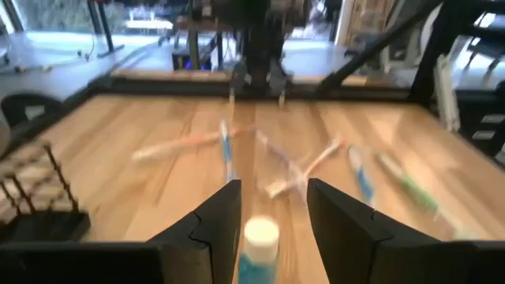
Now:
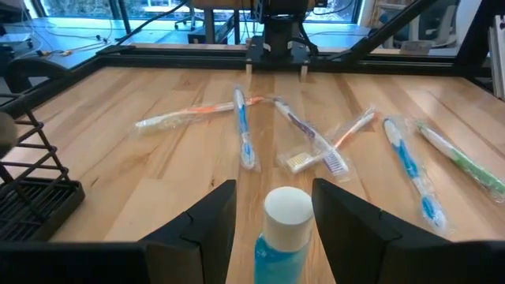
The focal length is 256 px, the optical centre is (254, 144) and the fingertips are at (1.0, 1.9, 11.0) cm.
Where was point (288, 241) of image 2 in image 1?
[262, 258]
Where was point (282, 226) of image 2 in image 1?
[258, 247]
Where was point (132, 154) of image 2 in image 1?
[129, 183]
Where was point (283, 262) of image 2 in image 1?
[259, 275]
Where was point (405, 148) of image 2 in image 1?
[364, 173]
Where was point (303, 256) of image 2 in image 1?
[273, 271]
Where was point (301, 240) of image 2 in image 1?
[272, 257]
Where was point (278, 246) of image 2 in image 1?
[255, 262]
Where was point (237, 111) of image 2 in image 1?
[222, 142]
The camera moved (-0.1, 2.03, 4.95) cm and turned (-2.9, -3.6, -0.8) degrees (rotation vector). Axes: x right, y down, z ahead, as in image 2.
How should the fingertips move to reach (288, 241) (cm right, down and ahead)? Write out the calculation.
Same point in image 1: (262, 258)
Lens distortion: small, but the parallax is too slight for a reliable depth
Depth by eye ≈ 11.2 cm
Right of the camera = (x - centre x) · depth / focal length = (288 - 254) · 11.2 / 256 = 1.5 cm
Down from the camera = (y - centre y) · depth / focal length = (241 - 144) · 11.2 / 256 = 4.2 cm
Offset = (right, down, depth) - fingertips = (1.5, 4.2, 11.2) - (1.0, 1.9, 11.0) = (0.5, 2.3, 0.2) cm
Between the fingers? no
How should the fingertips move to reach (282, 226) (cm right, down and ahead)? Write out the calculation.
Same point in image 1: (258, 247)
Lens distortion: small
With the camera's turn undone = (258, 247) rotated by (2.9, 3.6, 0.8) degrees = (273, 233)
Parallax in x = 273 - 282 = -9 px, too small to triangulate
Depth by eye ≈ 10.9 cm
Right of the camera = (x - centre x) · depth / focal length = (282 - 254) · 10.9 / 256 = 1.2 cm
Down from the camera = (y - centre y) · depth / focal length = (226 - 144) · 10.9 / 256 = 3.5 cm
Offset = (right, down, depth) - fingertips = (1.2, 3.5, 10.9) - (1.0, 1.9, 11.0) = (0.2, 1.6, -0.1) cm
Between the fingers? maybe
